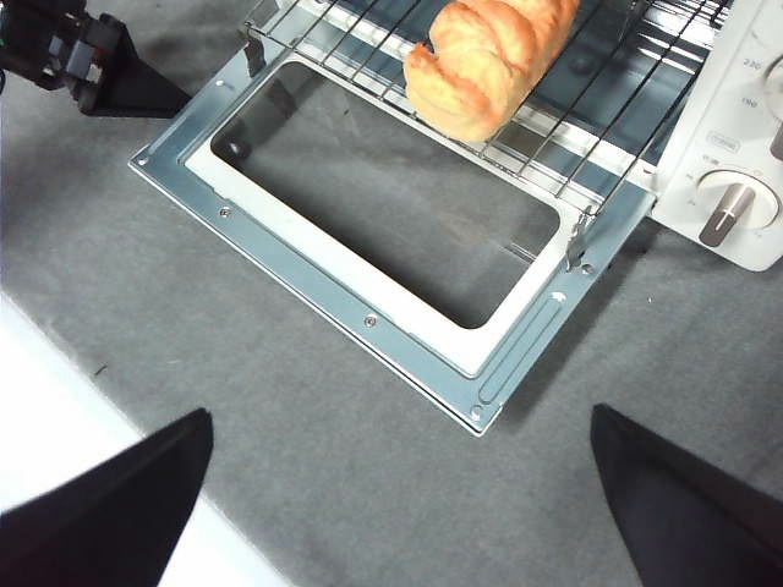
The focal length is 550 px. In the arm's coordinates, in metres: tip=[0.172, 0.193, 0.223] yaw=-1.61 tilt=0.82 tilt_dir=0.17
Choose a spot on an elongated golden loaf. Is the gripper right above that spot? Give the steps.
Elongated golden loaf: at (489, 55)
Going straight down, the gripper lands at: (478, 495)
Error right in the image ~ 0.024 m
Error up in the image ~ 0.181 m
Image right, in the arm's axes = (cos(yaw), sin(yaw)) = (cos(-1.61), sin(-1.61)) = (-0.039, -0.999)
Image up, in the arm's axes = (-sin(yaw), cos(yaw)) = (0.999, -0.039)
Move = error right * image right + error up * image up = 0.024 * (-0.039, -0.999) + 0.181 * (0.999, -0.039) = (0.180, -0.031) m
Target = tip + move = (0.172, 0.193) + (0.180, -0.031) = (0.352, 0.162) m
Length of the move = sqrt(0.180**2 + (-0.031)**2) = 0.183 m
Lined up (within 0.02 m)? 0.183 >= 0.02, so no
